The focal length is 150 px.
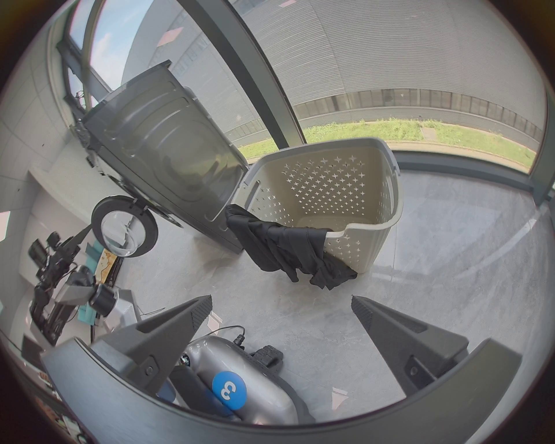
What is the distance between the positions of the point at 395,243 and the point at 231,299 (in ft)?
2.413

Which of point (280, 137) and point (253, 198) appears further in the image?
point (280, 137)

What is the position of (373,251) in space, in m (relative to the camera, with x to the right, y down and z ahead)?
(0.194, 0.060, 0.269)

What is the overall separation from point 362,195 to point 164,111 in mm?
720

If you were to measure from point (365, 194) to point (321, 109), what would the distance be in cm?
46.9

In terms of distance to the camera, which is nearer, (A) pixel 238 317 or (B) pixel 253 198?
(B) pixel 253 198

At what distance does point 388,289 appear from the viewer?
0.400 meters

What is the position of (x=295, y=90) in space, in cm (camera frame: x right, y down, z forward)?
(8.1, -59.2, 53.9)

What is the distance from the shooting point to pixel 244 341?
50.9cm

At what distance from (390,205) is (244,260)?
2.164 feet

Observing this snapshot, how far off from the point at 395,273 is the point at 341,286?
0.196m

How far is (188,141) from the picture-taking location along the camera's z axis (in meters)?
0.460

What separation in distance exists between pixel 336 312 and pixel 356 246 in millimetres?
325

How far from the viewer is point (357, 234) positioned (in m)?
0.223

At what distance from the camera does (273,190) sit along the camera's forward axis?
20.63 inches

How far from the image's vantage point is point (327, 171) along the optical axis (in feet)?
1.395

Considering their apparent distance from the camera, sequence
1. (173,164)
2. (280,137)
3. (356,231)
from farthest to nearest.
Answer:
1. (280,137)
2. (173,164)
3. (356,231)

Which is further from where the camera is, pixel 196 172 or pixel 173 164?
pixel 196 172

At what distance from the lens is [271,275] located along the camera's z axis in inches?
24.68

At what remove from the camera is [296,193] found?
1.829 ft

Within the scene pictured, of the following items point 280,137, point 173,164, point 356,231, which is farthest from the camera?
point 280,137

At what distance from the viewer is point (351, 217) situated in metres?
0.555

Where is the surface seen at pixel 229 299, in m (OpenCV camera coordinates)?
(-0.226, 0.372, 0.648)
